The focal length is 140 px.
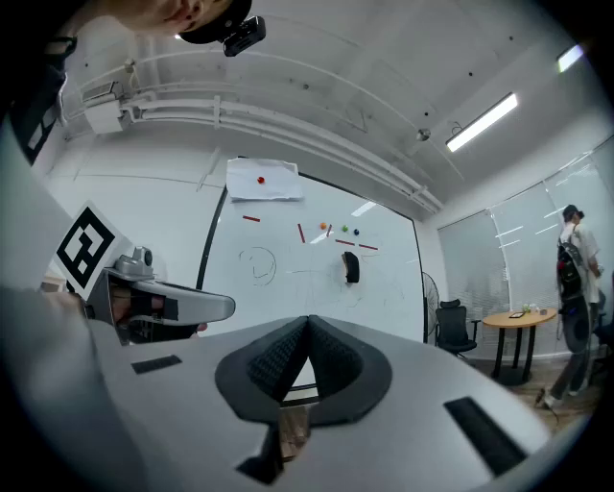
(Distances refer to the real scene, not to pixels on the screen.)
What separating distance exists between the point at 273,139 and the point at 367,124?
5.048 feet

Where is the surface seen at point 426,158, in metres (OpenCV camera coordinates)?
(2.216, -1.614, 2.026)

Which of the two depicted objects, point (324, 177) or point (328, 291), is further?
point (324, 177)

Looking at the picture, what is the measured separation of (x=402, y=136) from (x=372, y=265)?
2711 mm

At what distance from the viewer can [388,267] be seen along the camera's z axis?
0.706 m

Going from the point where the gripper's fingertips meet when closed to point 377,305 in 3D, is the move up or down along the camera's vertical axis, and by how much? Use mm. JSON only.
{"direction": "down", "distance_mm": 233}

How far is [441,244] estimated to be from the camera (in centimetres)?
227.5

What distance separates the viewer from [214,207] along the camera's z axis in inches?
47.64

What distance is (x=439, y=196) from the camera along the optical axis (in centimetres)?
230.8

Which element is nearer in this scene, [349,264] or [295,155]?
[349,264]

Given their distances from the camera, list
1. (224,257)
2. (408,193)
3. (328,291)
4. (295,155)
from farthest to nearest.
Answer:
1. (408,193)
2. (295,155)
3. (328,291)
4. (224,257)

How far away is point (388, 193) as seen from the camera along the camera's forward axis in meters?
2.173

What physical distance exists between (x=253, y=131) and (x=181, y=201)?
107.3cm

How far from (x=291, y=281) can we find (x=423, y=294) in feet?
2.948

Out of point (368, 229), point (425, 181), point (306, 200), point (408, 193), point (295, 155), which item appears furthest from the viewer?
point (425, 181)

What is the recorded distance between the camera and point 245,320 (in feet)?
1.331

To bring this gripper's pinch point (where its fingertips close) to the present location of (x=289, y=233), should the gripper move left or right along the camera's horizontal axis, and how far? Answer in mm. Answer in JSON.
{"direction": "left", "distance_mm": 66}

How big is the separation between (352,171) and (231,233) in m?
1.967

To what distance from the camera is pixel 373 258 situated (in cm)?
68.2

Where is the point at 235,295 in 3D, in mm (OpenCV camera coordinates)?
(-231, 163, 417)

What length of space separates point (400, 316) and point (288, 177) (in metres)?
0.907

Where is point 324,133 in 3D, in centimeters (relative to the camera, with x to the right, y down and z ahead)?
(18.1, -122.3, 136.2)

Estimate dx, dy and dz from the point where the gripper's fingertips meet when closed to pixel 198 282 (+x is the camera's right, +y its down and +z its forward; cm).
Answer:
(-33.7, 6.9, 27.4)

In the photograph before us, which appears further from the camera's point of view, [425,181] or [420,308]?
[425,181]

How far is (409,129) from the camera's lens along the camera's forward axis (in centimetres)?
177.2

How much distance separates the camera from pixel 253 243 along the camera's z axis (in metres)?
0.487

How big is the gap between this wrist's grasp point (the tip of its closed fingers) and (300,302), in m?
0.413
